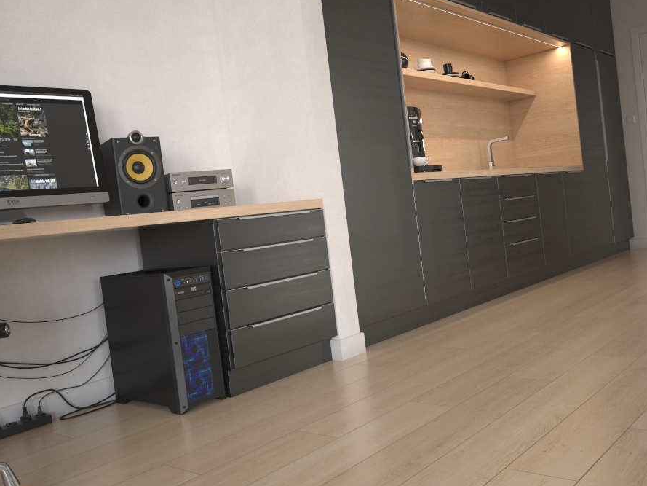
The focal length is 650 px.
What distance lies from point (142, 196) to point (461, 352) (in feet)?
5.01

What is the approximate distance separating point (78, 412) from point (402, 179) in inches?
75.9

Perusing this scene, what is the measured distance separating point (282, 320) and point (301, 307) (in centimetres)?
13

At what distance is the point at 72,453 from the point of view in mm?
2109

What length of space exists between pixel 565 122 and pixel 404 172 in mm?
2699

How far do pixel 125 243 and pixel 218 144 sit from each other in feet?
2.42

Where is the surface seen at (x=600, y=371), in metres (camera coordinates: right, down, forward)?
(0.99, 0.46, 2.30)

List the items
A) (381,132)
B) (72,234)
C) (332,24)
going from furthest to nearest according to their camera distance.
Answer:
1. (381,132)
2. (332,24)
3. (72,234)

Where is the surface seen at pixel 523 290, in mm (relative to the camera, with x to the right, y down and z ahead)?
(1392, 329, 4465)

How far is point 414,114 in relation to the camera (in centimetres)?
377

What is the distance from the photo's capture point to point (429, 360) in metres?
2.78

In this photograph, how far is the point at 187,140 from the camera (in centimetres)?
315

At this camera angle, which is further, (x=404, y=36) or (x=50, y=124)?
(x=404, y=36)

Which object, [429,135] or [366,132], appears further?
[429,135]

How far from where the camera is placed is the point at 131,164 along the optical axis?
2.64 metres

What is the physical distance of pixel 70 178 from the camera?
2.51m

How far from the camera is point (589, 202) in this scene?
5.52 m

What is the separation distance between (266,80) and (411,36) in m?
1.87

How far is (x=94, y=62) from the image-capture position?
281 centimetres

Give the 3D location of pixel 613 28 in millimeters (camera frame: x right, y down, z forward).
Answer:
(2863, -2122, 6304)

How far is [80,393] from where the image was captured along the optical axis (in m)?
2.66

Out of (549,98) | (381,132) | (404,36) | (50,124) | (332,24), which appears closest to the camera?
(50,124)

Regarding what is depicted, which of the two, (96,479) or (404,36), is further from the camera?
(404,36)
